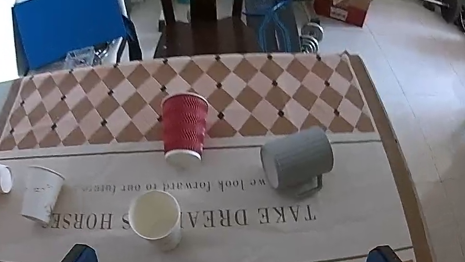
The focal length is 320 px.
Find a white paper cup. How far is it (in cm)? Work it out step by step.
Pixel: (155, 211)
Edge pixels: (155, 190), (155, 244)
Size in the image = 244 - 190 = 54 px
Physical size ≈ 7.8 cm
Depth = focal length * physical size / size in the image = 320 * 7.8 / 54 = 46.2 cm
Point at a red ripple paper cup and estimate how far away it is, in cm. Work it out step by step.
Pixel: (182, 109)
Edge pixels: (185, 92), (185, 168)
Size in the image = 168 - 92 = 76 px
Physical size ≈ 13.3 cm
Depth = focal length * physical size / size in the image = 320 * 13.3 / 76 = 56.0 cm
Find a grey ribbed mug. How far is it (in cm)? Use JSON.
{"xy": [295, 161], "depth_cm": 50.5}
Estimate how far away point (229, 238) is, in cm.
51.2
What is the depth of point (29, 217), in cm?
48.6
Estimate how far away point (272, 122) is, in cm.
63.9
